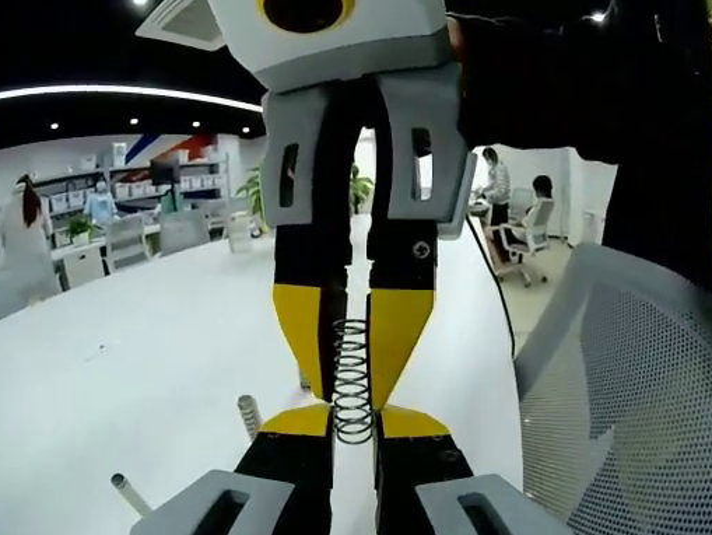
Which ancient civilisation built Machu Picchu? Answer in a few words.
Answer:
The Inca
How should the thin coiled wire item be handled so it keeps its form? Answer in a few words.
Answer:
Grip gently, without overstretching or bending it
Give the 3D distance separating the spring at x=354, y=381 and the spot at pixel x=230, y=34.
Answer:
13.5 cm
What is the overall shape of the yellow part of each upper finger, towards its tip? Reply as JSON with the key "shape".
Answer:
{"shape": "tapered"}
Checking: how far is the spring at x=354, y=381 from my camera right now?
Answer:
10.7 cm
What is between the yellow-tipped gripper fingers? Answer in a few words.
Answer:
A dark metal coil spring
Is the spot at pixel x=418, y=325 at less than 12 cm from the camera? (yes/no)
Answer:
yes
